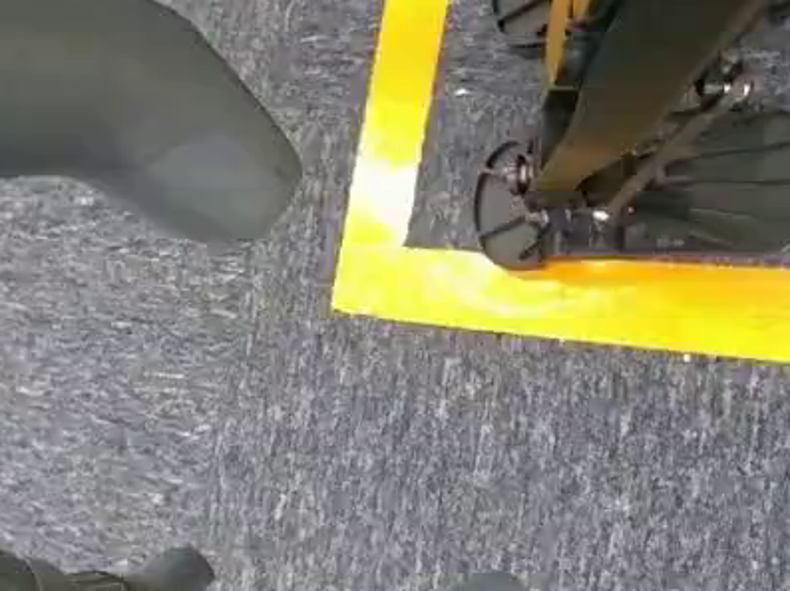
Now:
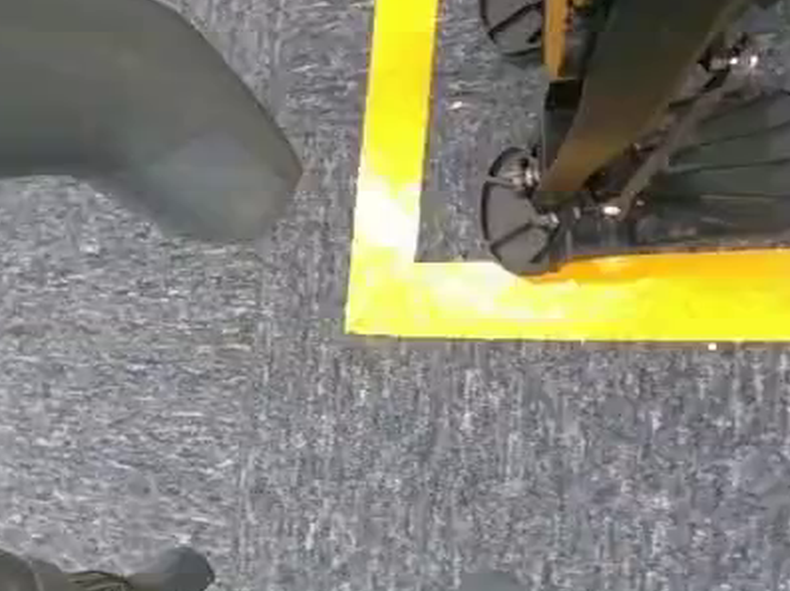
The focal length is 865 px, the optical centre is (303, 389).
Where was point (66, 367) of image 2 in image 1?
[52, 317]
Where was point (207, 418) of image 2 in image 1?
[188, 382]
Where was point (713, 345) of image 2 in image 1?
[688, 356]
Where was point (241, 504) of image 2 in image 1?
[215, 469]
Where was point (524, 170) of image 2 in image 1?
[519, 166]
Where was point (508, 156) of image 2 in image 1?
[506, 149]
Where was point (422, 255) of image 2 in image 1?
[413, 239]
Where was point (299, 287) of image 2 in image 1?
[289, 260]
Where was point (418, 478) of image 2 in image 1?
[390, 460]
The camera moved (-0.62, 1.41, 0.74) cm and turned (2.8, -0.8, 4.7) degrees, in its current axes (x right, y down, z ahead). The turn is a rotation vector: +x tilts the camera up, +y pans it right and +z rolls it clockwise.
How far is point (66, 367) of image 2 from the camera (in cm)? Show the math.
In image 1: (52, 317)
Lens distortion: small
Without the rotation = (52, 317) rotated by (-2.8, 0.8, -4.7) degrees = (62, 380)
Shift in y = 380 - 367 = 13 px
Pixels from centre = 380 - 389 = -9 px
Depth = (focal length * move down - pixels from centre * move ahead) / shift = (865 * 1.41 - (-9) * 0.74) / 13 = (1219.65 - (-6.66)) / 13 = 1226.31 / 13 = 94.3 cm
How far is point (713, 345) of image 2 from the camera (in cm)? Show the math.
In image 1: (688, 356)
Lens distortion: small
Without the rotation = (688, 356) rotated by (-2.8, 0.8, -4.7) degrees = (700, 366)
Shift in y = 366 - 345 = 21 px
Pixels from centre = 366 - 389 = -23 px
Depth = (focal length * move down - pixels from centre * move ahead) / shift = (865 * 1.41 - (-23) * 0.74) / 21 = (1219.65 - (-17.02)) / 21 = 1236.67 / 21 = 58.9 cm
